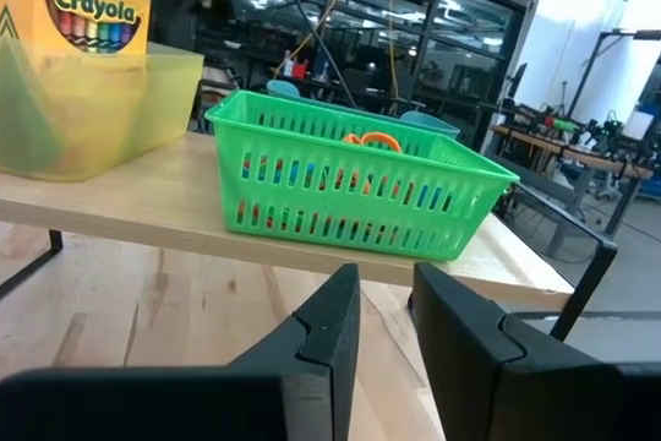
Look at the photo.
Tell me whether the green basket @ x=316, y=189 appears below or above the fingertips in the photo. above
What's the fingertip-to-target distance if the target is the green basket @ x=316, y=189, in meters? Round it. 0.09 m
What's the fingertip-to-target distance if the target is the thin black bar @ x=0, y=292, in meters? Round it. 0.37 m
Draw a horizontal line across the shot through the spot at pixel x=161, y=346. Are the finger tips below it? no
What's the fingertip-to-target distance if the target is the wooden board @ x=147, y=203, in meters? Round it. 0.16 m
